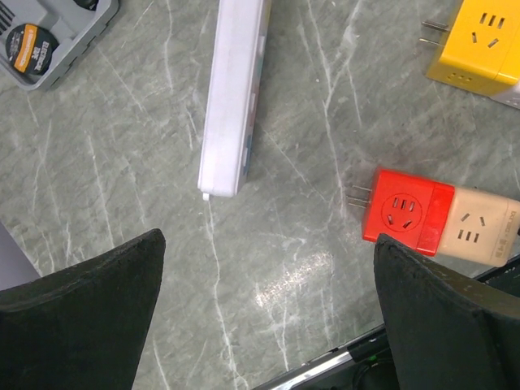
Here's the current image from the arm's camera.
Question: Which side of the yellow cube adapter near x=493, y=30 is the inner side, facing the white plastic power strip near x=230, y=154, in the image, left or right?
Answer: left

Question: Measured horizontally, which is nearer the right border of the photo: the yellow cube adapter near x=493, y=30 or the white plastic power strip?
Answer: the yellow cube adapter

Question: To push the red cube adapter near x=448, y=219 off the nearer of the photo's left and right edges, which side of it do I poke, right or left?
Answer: left

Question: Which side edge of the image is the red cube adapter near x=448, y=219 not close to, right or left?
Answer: left

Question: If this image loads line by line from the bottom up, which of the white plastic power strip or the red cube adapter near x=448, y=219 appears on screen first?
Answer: the red cube adapter

